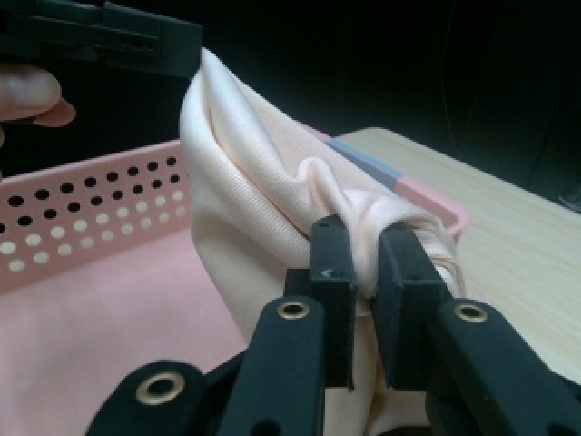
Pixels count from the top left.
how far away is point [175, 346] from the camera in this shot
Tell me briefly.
25.9 centimetres from the camera.

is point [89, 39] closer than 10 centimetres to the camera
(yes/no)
No

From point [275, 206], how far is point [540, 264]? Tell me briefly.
It comes to 31.7 centimetres.

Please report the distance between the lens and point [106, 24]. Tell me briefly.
Point [106, 24] sits about 16.7 centimetres away.

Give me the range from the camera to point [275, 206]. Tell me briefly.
Point [275, 206] sits about 11.6 centimetres away.

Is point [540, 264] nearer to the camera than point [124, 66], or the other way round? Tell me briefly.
Should be point [124, 66].

